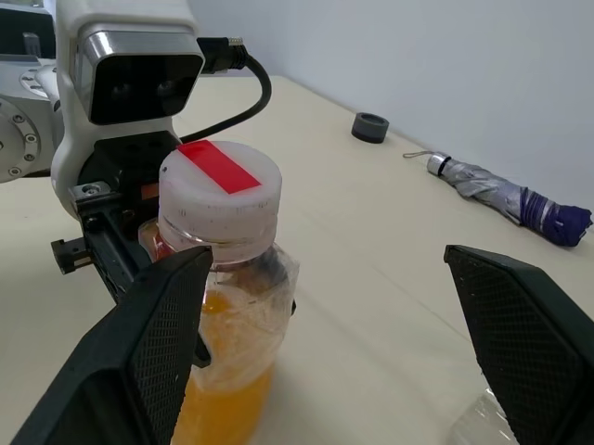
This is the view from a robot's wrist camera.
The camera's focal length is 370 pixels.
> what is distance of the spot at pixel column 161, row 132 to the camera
18.0 centimetres
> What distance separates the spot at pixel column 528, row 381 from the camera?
6.8 centimetres
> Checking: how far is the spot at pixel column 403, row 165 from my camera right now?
62.8 centimetres
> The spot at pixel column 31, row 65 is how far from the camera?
22.0 centimetres
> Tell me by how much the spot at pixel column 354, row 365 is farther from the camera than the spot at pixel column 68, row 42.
14.3 centimetres
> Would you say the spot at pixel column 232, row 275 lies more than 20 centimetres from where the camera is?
No
